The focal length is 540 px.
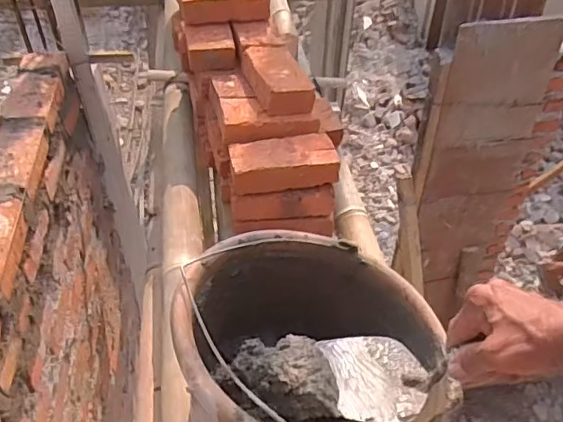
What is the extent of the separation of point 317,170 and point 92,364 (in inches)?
22.62

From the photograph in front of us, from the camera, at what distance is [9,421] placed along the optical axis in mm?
637

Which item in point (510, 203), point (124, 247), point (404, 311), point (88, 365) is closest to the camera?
point (404, 311)

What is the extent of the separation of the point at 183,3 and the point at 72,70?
0.937 feet

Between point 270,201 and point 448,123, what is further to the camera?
point 448,123

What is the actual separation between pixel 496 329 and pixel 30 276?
61.2cm

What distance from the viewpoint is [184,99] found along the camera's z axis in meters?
1.03

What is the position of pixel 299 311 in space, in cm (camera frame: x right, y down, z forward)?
(2.0, 11.7, 63.1)

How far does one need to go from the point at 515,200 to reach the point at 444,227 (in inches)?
9.26

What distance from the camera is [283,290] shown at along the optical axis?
62.6 cm

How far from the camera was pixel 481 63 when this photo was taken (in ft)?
4.37

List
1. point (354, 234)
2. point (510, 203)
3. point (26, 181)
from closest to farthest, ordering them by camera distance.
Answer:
1. point (26, 181)
2. point (354, 234)
3. point (510, 203)

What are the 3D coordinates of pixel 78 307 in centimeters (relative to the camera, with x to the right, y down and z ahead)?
(-36.0, 17.0, 96.5)

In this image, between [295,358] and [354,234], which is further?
[354,234]

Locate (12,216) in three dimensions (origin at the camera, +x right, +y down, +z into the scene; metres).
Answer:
(-0.357, 0.007, 0.721)

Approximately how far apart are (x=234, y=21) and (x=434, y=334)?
63.4cm

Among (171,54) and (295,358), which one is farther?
(171,54)

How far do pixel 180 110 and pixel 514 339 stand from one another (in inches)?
29.22

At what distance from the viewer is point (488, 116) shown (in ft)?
4.77

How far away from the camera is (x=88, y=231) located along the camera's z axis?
1.08m

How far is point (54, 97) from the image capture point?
93.4 centimetres

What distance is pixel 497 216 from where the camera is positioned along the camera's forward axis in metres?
1.70

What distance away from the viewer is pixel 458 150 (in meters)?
1.52
